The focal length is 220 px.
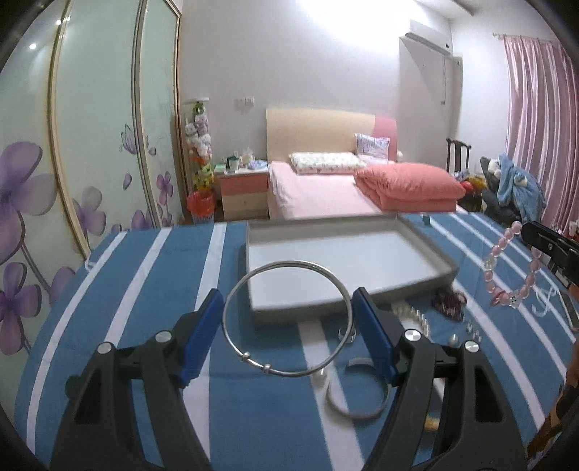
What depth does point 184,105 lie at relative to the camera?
1.674 meters

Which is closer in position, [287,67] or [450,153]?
[287,67]

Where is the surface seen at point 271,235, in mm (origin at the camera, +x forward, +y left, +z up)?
(405, 31, 1)

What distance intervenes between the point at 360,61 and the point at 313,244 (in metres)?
2.425

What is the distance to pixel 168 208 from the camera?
1.632 metres

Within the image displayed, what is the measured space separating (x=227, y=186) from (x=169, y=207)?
55.5 cm

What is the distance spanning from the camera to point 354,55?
1705mm

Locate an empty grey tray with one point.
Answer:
[448,270]

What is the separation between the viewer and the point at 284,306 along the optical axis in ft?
0.760

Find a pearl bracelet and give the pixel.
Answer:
(412,316)

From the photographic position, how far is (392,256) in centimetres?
36.4

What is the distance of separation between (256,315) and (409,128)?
9.297ft

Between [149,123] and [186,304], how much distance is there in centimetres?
155.4

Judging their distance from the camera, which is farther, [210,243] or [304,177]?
[304,177]

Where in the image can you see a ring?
(343,333)

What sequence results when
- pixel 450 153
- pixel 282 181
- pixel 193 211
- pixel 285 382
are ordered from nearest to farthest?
pixel 285 382
pixel 282 181
pixel 193 211
pixel 450 153

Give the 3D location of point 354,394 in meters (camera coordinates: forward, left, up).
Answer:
(0.170, -0.063, -0.154)

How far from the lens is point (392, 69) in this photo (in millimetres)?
1806

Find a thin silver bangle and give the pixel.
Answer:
(290, 263)

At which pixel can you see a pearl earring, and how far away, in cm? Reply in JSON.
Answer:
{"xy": [320, 377], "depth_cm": 18.6}

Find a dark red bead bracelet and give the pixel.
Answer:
[448, 303]

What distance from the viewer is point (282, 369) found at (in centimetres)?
19.8

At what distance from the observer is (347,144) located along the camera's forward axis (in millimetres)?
2125
